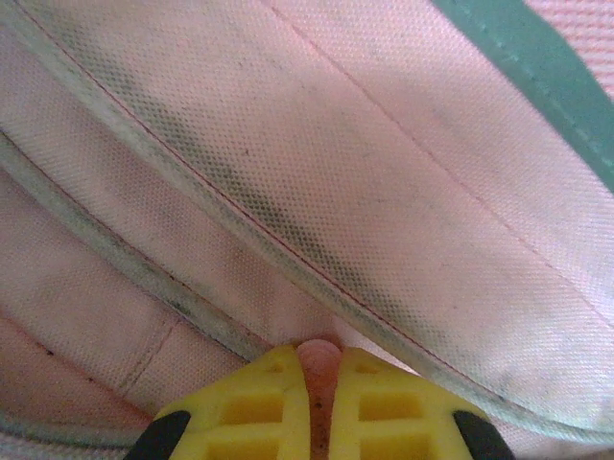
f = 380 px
(1) Determine whether pixel (485, 123) is positioned at a distance of less than 0.04 m from the camera.
Solution: No.
(2) What's the camera depth reading for pixel (176, 287), in m?
Solution: 0.085 m or so.
(3) Length of the straight line joining pixel (30, 301) and pixel (562, 356), in m?
Solution: Estimated: 0.124 m.
(4) Find the distance between pixel (30, 301) and the camera. I need it in m.
Solution: Roughly 0.083 m.
(5) So how far is pixel (303, 338) from pixel (506, 413), in m?
Solution: 0.052 m
(6) Depth to pixel (562, 356), please. I need it in m.
Solution: Approximately 0.091 m.
(7) Tell me the distance from the camera to pixel (99, 407). I need it in m.
Solution: Looks like 0.086 m.
